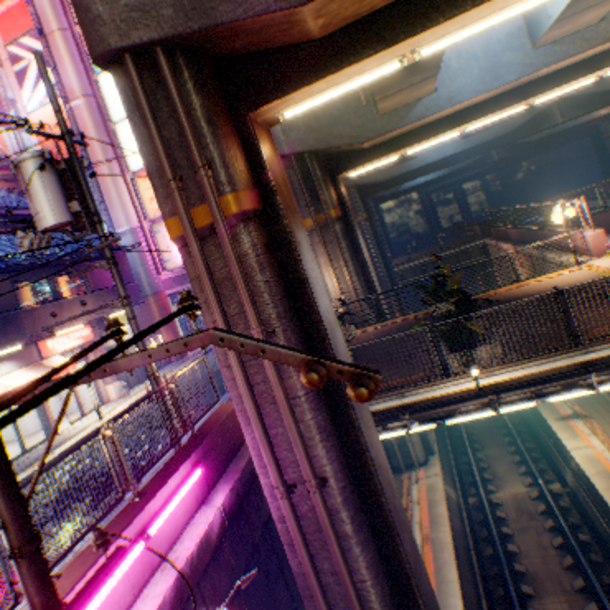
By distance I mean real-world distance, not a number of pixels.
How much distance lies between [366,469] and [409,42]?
23.2ft

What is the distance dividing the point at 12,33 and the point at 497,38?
28.6 metres

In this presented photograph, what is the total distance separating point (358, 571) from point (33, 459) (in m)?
14.1

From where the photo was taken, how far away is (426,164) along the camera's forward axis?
4162 cm

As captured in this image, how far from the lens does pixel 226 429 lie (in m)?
11.5

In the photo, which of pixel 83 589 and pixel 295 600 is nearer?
pixel 83 589

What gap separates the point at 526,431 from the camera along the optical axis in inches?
1057

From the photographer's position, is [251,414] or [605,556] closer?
[251,414]

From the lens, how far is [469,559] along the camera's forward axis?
1816 centimetres

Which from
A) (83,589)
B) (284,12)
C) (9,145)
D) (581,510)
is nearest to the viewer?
(83,589)

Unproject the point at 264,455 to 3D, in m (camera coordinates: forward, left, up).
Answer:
(8.63, 0.71, -2.43)

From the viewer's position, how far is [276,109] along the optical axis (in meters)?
9.29

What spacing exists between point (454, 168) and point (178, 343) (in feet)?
222

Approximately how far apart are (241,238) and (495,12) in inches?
210

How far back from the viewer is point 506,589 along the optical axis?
1646 centimetres

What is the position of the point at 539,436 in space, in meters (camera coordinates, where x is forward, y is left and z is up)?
(25.23, -9.91, -5.64)

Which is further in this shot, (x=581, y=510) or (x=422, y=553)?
(x=581, y=510)

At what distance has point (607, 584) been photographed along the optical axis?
1590cm

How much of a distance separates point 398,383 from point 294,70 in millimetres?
7490

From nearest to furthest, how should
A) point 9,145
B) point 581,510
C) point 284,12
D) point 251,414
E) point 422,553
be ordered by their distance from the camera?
1. point 284,12
2. point 251,414
3. point 422,553
4. point 581,510
5. point 9,145

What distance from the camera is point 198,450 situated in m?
9.95

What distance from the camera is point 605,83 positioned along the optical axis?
39.2 m

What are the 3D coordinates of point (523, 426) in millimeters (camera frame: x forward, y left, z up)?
(27486, -10076, -5710)
